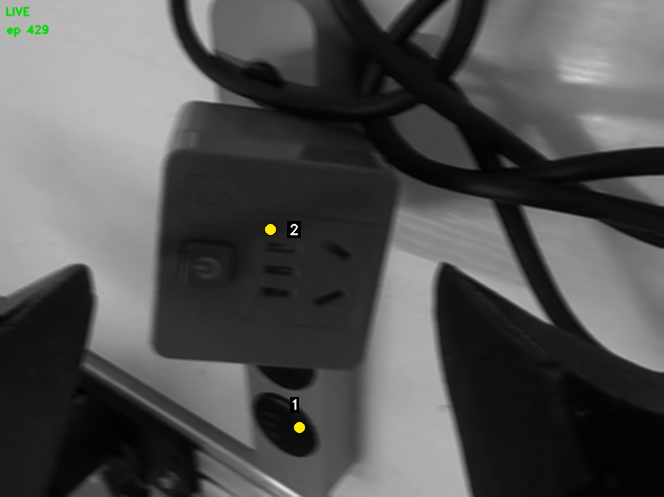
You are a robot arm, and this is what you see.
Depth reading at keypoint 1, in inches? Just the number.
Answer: 11.6
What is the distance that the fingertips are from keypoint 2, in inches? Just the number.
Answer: 0.6
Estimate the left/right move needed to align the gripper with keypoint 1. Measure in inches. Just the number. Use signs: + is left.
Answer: -0.5
